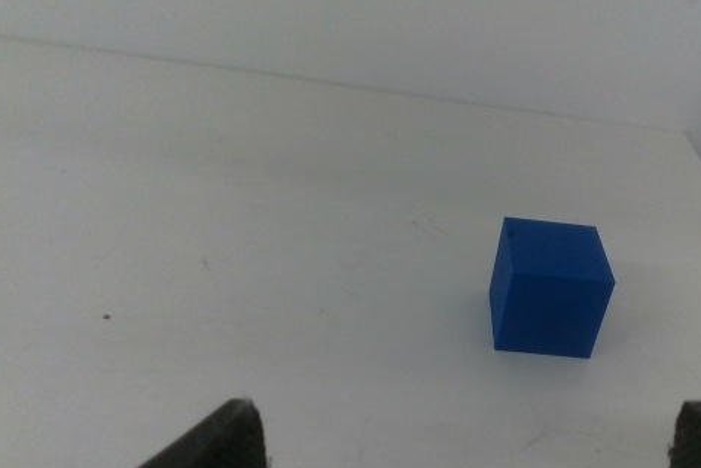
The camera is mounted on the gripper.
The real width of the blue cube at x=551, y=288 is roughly 6.2 cm.
